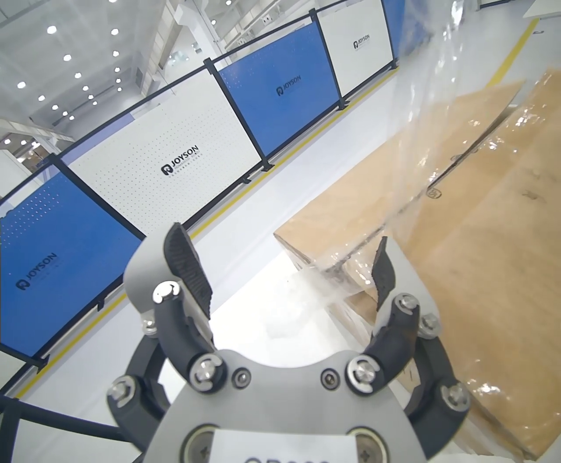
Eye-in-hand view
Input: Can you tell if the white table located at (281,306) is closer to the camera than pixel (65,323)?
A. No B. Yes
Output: B
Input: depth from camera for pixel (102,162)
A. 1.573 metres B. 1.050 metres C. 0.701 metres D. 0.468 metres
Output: A
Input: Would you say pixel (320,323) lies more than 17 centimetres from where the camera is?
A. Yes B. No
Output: A
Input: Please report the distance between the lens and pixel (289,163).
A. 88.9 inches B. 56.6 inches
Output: A
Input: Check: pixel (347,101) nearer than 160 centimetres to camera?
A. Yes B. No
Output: B
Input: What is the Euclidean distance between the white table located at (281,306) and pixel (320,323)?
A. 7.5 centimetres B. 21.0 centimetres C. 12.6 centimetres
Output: A
